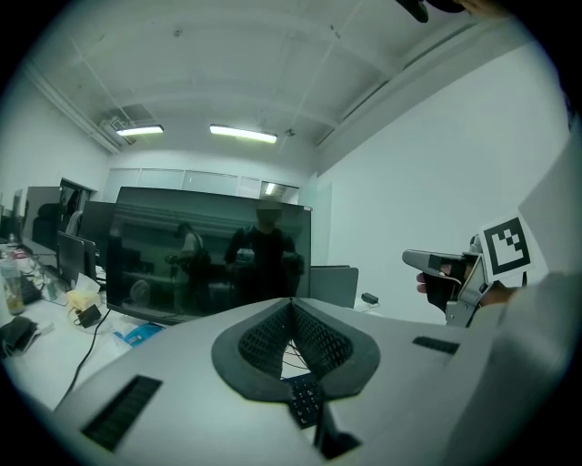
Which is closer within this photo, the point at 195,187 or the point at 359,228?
the point at 359,228

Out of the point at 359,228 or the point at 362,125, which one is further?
the point at 362,125

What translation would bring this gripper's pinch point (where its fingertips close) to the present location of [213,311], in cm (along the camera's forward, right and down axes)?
(22.8, -23.7, 18.0)

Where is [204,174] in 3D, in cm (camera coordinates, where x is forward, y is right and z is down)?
(281.3, -208.0, -138.9)

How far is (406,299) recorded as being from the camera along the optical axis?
1.05m

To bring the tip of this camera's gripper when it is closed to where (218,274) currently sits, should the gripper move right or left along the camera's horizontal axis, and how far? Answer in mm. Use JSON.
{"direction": "left", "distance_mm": 214}

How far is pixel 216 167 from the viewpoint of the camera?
2.89 metres

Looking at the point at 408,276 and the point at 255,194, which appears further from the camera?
the point at 255,194

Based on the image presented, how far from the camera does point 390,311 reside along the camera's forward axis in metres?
1.17

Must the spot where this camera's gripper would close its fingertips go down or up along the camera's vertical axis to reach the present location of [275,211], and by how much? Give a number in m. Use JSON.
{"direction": "up", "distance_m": 0.118}

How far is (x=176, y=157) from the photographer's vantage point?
100.58 inches

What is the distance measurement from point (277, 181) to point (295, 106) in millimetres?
1765

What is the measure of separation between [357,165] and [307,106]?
180.3cm

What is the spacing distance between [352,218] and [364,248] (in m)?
0.51

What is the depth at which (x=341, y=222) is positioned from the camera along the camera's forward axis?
218.3 cm

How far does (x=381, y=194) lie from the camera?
1.52 m

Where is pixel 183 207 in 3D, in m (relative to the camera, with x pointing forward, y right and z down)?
(0.337, -0.316, -0.074)

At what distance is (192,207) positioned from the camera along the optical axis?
34.6 cm

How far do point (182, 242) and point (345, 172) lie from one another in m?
2.55

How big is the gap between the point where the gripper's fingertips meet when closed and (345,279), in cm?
51.7

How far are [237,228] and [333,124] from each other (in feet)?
11.31

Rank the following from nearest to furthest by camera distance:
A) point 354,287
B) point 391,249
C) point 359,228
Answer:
point 354,287 < point 391,249 < point 359,228

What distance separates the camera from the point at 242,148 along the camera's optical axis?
120.00 inches

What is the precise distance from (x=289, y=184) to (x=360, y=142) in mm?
1906

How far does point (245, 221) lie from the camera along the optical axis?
391 millimetres

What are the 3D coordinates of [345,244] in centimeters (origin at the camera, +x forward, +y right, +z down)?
(202.7, 82.6, 18.4)

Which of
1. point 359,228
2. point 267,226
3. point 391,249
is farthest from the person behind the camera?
point 359,228
